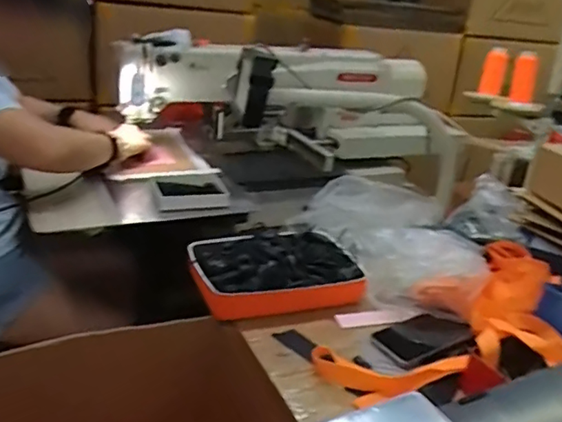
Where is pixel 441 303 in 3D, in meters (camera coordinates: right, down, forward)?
(0.248, 0.142, 0.842)

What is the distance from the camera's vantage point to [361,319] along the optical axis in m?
0.841

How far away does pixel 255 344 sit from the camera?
76.7 centimetres

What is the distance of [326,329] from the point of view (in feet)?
2.676

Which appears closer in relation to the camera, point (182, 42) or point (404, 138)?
point (182, 42)

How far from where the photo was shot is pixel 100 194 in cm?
102.6

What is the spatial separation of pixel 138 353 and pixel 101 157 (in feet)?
1.470

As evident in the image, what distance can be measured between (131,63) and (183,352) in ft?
2.349

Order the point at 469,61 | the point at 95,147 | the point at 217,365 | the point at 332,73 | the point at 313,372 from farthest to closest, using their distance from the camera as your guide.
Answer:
1. the point at 469,61
2. the point at 332,73
3. the point at 95,147
4. the point at 217,365
5. the point at 313,372

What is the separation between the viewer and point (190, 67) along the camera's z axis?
1.181 m

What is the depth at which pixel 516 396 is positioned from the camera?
664mm

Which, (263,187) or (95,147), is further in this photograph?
(263,187)

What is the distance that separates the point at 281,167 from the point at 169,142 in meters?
0.271

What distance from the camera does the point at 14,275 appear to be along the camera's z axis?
104.3 cm

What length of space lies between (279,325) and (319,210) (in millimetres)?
354

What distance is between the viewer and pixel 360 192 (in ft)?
3.793

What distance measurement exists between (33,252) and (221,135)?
525mm

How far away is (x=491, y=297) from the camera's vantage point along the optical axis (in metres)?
0.816

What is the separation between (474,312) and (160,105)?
0.787m

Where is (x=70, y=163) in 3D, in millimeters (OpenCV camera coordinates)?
(-386, -86, 1003)

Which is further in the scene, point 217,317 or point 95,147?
point 95,147

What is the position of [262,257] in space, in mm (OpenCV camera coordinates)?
(-28, 72, 850)

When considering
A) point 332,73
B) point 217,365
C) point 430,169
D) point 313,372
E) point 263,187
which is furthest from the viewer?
point 430,169
